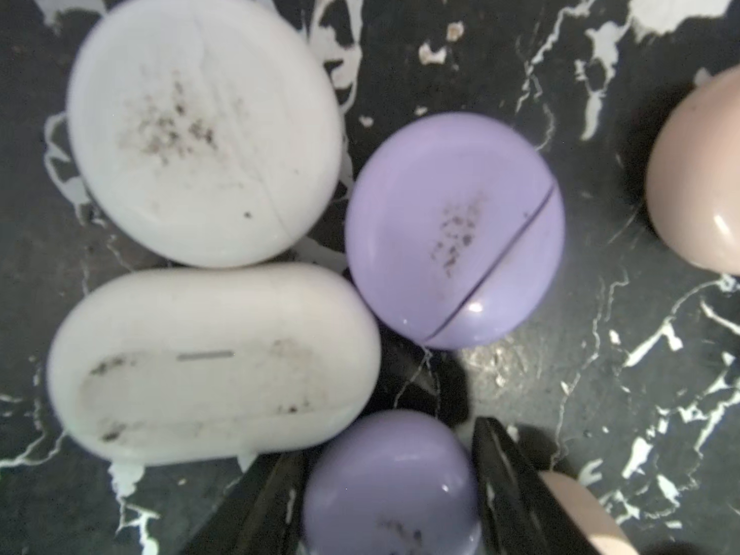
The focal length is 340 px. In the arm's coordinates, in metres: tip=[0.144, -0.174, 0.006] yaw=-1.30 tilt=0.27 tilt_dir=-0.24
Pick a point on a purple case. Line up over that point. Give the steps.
Purple case: pixel (391, 494)
Spot straight below the gripper: (394, 437)
Offset right in the picture ≈ -0.004 m
Offset up in the picture ≈ 0.004 m
Picture right, in the arm's axes = (cos(yaw), sin(yaw)) = (cos(-1.30), sin(-1.30)) = (0.267, -0.964)
Picture up, in the arm's axes = (-sin(yaw), cos(yaw)) = (0.964, 0.267)
Move = offset right × picture right + offset up × picture up = -0.004 × (0.267, -0.964) + 0.004 × (0.964, 0.267) = (0.003, 0.005) m
Goal = tip + move = (0.144, -0.174) + (0.003, 0.005) = (0.147, -0.169) m
Distance to move = √(0.003² + 0.005²) = 0.006 m
Lined up before the move (within 0.02 m)? 0.006 < 0.02, so yes
